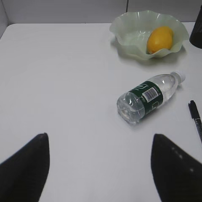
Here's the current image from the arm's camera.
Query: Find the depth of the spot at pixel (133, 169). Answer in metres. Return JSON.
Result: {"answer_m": 0.365}
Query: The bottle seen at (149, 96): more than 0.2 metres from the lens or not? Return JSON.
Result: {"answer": true}
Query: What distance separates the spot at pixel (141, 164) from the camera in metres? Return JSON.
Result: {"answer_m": 0.371}
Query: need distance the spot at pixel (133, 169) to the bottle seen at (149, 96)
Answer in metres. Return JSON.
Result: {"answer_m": 0.140}
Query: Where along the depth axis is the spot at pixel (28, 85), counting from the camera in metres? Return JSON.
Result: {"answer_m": 0.493}
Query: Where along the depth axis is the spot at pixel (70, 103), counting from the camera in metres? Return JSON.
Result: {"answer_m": 0.458}
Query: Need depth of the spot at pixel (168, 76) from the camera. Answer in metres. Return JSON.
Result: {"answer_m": 0.451}
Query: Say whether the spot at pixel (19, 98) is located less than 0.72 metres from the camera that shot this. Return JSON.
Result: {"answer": true}
